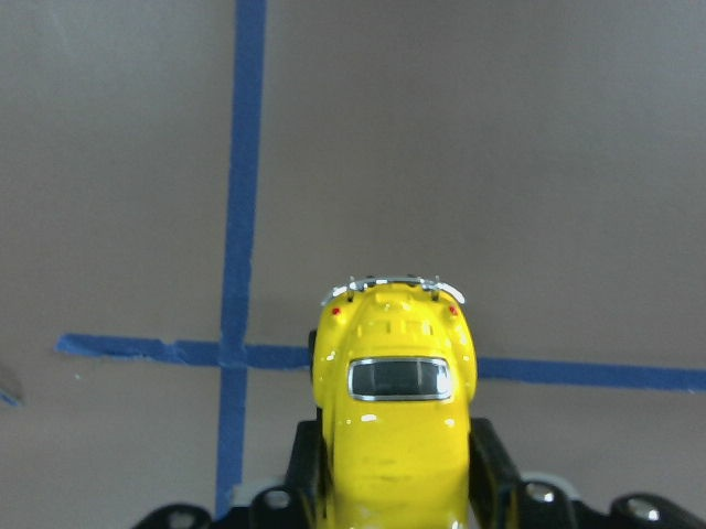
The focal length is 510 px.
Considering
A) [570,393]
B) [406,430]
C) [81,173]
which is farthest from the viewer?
[570,393]

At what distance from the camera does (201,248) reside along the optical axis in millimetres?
187

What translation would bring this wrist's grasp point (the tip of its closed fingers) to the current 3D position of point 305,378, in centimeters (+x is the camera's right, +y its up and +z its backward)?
(-3.2, 1.4, -3.9)

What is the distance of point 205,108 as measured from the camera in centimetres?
17.9

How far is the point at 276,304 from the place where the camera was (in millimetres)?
193

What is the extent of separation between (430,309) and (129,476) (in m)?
0.143

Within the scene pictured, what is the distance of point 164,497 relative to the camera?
0.667 feet

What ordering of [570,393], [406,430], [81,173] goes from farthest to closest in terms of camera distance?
1. [570,393]
2. [81,173]
3. [406,430]

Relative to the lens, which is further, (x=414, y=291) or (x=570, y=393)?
(x=570, y=393)

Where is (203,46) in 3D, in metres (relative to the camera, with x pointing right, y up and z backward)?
(-0.054, 0.074, -0.176)

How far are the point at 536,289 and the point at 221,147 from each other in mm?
131

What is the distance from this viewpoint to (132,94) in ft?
0.580

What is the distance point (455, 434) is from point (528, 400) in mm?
89

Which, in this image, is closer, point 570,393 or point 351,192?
point 351,192

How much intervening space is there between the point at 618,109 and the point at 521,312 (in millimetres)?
85

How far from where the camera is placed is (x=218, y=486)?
0.670ft

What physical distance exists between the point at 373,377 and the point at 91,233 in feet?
0.391

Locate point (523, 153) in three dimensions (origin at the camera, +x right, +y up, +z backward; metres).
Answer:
(0.061, 0.040, -0.190)

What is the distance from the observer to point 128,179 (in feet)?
0.595

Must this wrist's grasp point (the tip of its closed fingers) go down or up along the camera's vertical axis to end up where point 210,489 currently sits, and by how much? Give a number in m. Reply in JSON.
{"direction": "down", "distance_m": 0.032}

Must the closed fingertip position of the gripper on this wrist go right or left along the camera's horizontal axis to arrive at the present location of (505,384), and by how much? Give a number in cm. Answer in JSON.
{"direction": "right", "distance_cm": 4.8}

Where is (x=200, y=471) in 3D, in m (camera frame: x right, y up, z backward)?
(-0.063, -0.084, -0.202)

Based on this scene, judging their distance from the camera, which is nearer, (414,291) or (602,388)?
(414,291)

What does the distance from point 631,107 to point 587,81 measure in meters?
0.020

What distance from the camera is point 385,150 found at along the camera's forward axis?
18.6cm

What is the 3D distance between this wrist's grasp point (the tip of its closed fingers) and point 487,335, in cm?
6.5

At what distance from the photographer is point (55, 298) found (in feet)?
0.612
